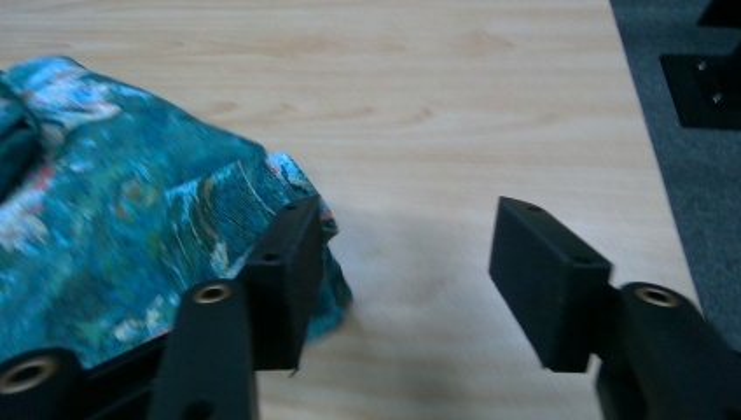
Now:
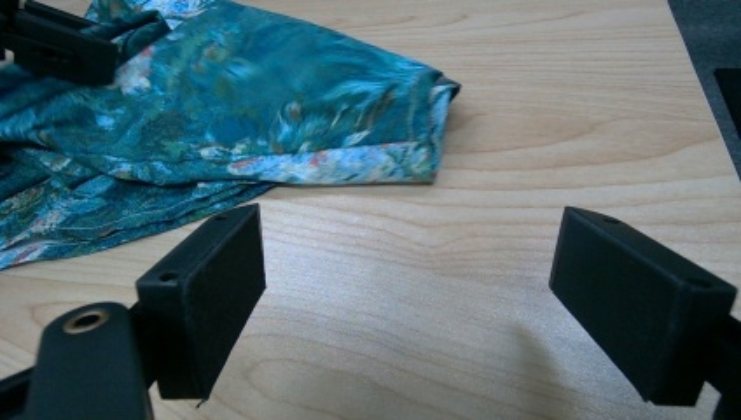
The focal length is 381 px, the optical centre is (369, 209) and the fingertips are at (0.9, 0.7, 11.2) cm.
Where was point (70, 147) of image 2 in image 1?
out of view
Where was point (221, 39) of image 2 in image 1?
[145, 173]
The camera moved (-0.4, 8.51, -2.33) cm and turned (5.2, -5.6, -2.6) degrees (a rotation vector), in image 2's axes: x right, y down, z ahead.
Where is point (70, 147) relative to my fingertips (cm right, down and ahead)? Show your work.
Match in image 1: out of view, so can't triangulate
Depth by eye ≈ 18.4 cm
Right of the camera ≈ -14.6 cm
Down from the camera ≈ -3.1 cm
From the fingertips = (right, down, depth) − fingertips = (-14.6, -3.1, 18.4) − (0.9, 0.7, 11.2) = (-15.5, -3.8, 7.2) cm
Between the fingers? no
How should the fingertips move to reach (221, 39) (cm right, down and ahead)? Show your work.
Match in image 1: (145, 173)
Lens distortion: small
Corrected for the turn = (145, 173) rotated by (-5.2, 5.6, 2.6) degrees = (195, 200)
Disparity in y = 200 − 39 = 161 px
Pixels from centre = 200 − 209 = -9 px
Depth = (focal length × move down − pixels from centre × move ahead) / disparity = (381 × 8.51 − (-9) × (-2.33)) / 161 = (3242.31 − 20.97) / 161 = 3221.34 / 161 = 20.0 cm
Right of the camera ≈ -7.9 cm
Down from the camera ≈ -9.0 cm
From the fingertips = (right, down, depth) − fingertips = (-7.9, -9.0, 20.0) − (0.9, 0.7, 11.2) = (-8.8, -9.7, 8.8) cm
Between the fingers? no
